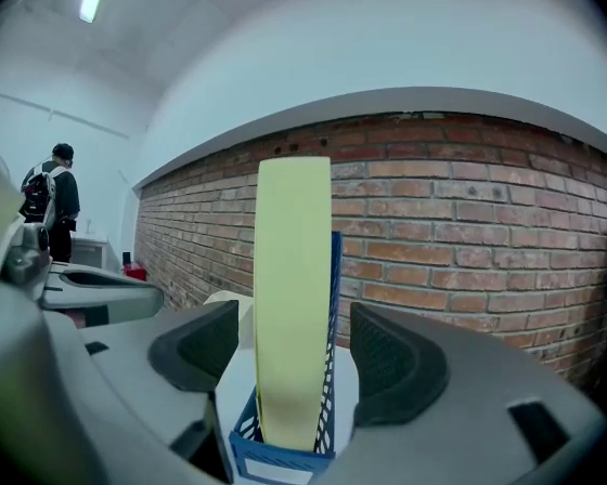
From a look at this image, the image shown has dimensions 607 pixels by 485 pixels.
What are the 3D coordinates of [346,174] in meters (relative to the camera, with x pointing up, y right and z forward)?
(0.204, 0.132, 0.467)

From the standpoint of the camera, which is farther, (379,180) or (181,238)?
(181,238)

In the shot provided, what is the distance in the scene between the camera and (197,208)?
32.06 inches

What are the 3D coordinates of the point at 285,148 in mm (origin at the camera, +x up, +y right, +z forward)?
(354, -66, 562)

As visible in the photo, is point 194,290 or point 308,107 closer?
point 308,107

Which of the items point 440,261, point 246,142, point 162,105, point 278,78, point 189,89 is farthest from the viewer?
point 162,105

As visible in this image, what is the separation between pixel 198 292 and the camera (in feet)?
2.591

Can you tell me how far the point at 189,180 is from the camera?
0.889m

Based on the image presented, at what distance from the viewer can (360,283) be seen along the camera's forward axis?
1.472 feet

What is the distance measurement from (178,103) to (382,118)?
1.551m

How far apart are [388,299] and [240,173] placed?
0.736 m

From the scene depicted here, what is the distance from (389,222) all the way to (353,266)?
6.18 inches

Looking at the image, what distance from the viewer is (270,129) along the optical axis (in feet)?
1.689

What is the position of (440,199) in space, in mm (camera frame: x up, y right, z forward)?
(105, 364, 357)

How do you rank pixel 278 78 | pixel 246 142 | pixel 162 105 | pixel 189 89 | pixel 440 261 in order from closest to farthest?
pixel 440 261 < pixel 278 78 < pixel 246 142 < pixel 189 89 < pixel 162 105

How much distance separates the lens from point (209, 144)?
61.8 centimetres

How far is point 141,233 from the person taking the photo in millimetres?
1412

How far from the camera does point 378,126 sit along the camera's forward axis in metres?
0.417

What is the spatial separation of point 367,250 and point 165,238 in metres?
1.363

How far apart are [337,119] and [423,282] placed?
56.4 centimetres

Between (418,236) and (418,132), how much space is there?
30.6 centimetres

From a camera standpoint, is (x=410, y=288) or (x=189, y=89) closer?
(x=410, y=288)

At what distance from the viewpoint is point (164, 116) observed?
1.017m
